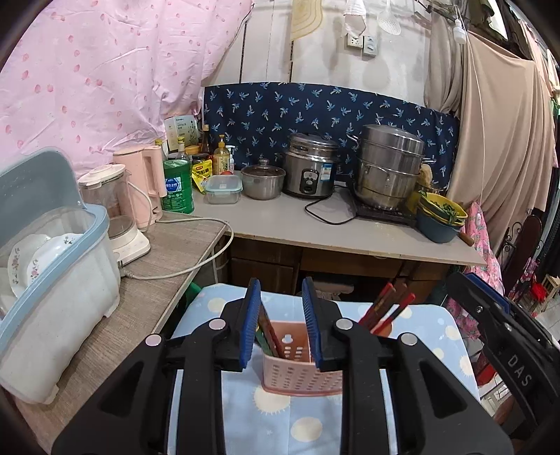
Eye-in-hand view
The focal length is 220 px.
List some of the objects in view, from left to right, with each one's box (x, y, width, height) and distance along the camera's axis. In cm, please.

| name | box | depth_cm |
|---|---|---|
| white blender | [78, 164, 72, 101] | 37.3 |
| pink electric kettle | [113, 145, 54, 83] | 50.8 |
| green canister | [162, 159, 32, 55] | 63.5 |
| glass food container | [205, 175, 38, 29] | 79.4 |
| steel pot with lid | [241, 159, 45, 41] | 84.7 |
| pink plastic basket | [262, 321, 80, 75] | 24.4 |
| silver rice cooker | [283, 133, 55, 66] | 84.2 |
| steel pot with lid | [347, 125, 79, 49] | 68.4 |
| stainless steel steamer pot | [348, 125, 78, 85] | 69.3 |
| red chopstick | [358, 282, 36, 46] | 25.9 |

